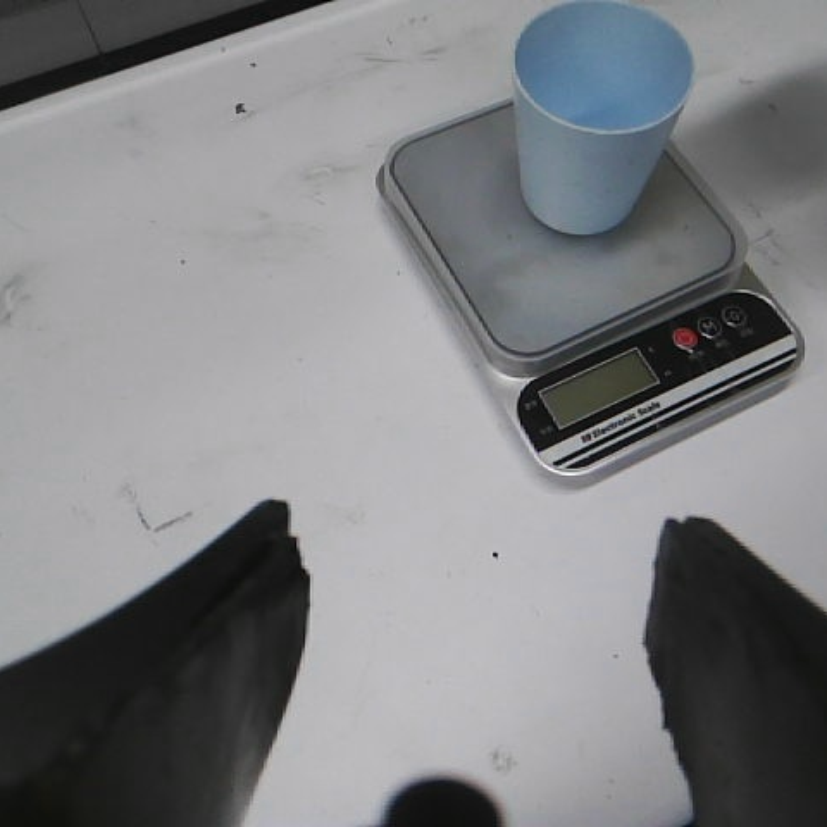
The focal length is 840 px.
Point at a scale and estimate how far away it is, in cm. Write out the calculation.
Position in the image: (624, 336)
Endpoints: (467, 333), (712, 196)
Size in pixels = √((712 - 467)² + (333 - 196)²) = 281 px
Real size ≈ 14.5 cm
Depth = focal length · real size / size in pixels = 840 · 14.5 / 281 = 43.3 cm
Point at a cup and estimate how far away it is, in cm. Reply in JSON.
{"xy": [602, 73], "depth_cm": 38.6}
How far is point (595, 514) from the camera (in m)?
0.384
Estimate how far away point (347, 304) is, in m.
0.432
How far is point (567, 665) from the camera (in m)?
0.353
